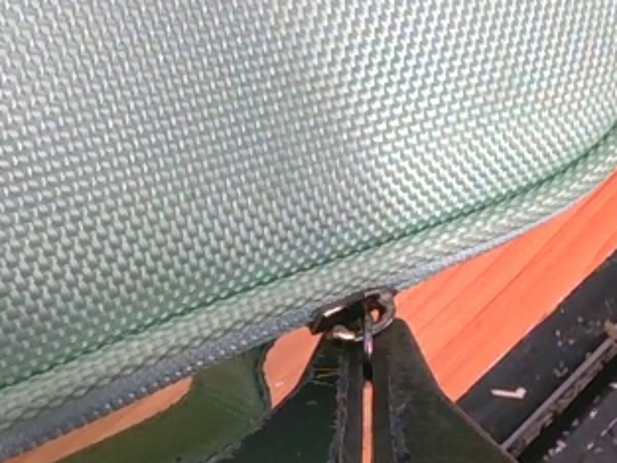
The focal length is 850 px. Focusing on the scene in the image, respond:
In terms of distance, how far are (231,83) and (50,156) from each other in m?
0.02

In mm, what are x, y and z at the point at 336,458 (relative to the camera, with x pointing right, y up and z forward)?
(3, -23, 87)

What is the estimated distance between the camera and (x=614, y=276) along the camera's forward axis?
284mm

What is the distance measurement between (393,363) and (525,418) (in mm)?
168

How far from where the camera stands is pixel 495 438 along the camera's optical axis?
10.37 inches

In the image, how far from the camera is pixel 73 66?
0.10 m

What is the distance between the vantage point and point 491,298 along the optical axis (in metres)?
0.24

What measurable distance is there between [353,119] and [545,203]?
3.2 centimetres

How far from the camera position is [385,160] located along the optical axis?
113 millimetres

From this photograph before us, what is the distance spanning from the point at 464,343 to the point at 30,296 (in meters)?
0.16

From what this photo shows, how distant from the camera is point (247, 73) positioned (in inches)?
4.24

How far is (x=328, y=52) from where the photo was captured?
0.11m

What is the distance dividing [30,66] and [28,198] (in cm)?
1.5

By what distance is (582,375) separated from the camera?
275 millimetres

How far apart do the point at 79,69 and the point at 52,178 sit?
0.01 metres

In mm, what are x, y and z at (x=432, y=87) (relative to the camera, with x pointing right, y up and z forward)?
(17, 20, 115)

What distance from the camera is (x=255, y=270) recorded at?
108mm

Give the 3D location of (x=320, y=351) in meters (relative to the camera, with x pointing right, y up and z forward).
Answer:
(0.002, -0.017, 0.124)
